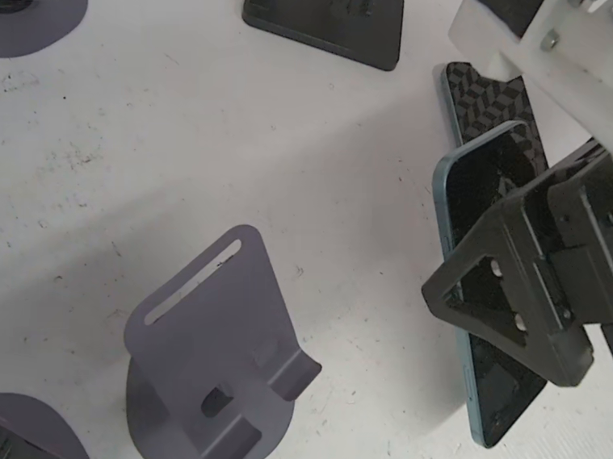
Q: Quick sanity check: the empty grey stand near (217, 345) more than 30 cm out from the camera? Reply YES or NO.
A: NO
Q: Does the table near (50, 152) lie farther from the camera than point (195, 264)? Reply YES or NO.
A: YES
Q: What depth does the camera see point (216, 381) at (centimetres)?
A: Roughly 22.4 cm.
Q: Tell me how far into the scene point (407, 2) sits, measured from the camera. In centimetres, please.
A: I'd say 43.1 cm.
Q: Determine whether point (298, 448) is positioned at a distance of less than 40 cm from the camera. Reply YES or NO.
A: YES
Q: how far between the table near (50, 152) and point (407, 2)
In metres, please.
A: About 0.284 m, straight-line.
